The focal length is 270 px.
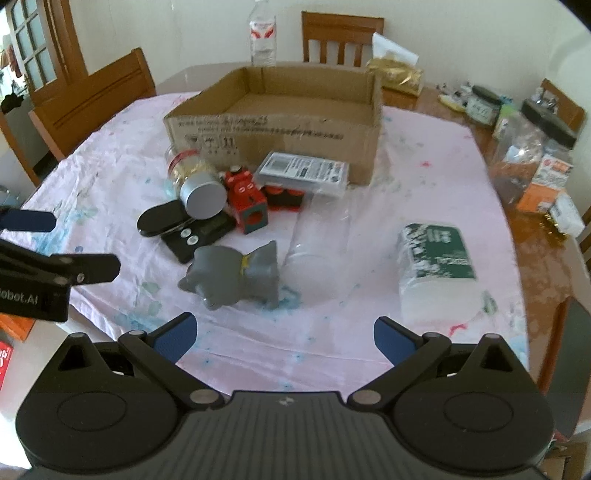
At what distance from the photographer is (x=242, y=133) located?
0.28 m

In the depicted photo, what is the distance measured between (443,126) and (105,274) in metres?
0.53

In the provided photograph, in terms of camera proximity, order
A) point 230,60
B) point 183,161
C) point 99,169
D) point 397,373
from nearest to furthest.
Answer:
point 397,373
point 183,161
point 99,169
point 230,60

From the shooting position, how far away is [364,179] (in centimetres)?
28.5

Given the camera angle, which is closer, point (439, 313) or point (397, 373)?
point (397, 373)

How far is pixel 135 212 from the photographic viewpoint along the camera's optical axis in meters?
0.29

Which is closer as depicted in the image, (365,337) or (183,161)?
(365,337)

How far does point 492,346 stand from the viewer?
0.07 meters

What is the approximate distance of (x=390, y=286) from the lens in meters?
0.22

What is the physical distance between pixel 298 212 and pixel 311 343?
136 millimetres

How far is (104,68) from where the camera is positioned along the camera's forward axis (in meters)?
0.49

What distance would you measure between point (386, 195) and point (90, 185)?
41.5cm

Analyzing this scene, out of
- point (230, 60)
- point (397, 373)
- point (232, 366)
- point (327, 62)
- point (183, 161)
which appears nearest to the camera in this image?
point (397, 373)

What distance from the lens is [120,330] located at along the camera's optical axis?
19.7 cm

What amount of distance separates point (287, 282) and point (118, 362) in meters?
0.17

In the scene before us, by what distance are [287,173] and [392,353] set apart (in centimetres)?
19.3

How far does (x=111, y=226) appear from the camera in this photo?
28.1cm

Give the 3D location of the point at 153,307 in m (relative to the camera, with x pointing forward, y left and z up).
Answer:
(0.218, 0.118, -0.047)

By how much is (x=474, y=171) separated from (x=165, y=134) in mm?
493

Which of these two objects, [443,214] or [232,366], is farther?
[443,214]

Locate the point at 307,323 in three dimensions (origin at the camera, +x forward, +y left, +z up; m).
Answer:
(0.206, -0.015, -0.054)

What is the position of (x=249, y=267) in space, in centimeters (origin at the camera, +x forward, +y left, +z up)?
(19.4, 2.7, -1.0)

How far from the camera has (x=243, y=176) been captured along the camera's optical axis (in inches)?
9.41
